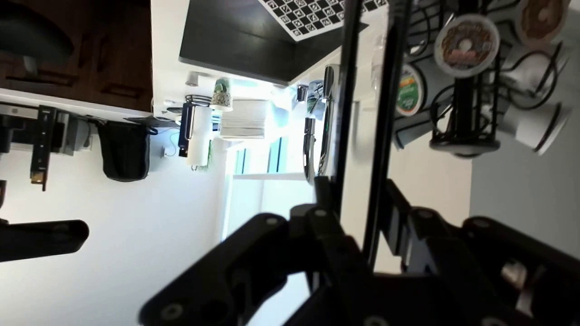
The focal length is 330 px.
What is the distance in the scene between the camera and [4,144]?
201.5cm

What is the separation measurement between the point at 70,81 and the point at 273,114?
1500mm

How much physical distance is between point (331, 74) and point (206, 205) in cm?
234.9

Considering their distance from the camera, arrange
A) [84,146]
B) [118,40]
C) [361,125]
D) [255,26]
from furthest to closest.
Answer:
[84,146], [118,40], [361,125], [255,26]

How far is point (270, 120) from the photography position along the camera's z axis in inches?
63.75

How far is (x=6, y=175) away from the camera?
2.64m

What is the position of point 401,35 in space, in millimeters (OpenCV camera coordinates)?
(45, -53, 137)

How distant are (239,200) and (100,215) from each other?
122.7cm

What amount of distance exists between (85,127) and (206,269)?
10.321 ft

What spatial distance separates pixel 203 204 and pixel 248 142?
1.65 m

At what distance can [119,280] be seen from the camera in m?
2.90

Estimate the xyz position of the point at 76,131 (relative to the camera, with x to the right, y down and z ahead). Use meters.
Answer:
(-1.727, -0.265, 2.662)

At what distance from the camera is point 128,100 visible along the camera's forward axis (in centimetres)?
230.2

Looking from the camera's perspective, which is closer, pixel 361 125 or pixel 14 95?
pixel 361 125

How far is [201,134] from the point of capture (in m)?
1.64

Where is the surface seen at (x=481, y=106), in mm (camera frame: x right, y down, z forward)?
(177, -54, 312)

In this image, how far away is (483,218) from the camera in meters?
0.12

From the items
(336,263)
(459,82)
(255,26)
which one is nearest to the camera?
(336,263)

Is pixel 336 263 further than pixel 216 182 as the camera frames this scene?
No

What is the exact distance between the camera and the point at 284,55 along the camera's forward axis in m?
1.07

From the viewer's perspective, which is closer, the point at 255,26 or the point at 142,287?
the point at 255,26

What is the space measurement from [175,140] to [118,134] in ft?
1.51

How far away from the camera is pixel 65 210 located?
108.79 inches
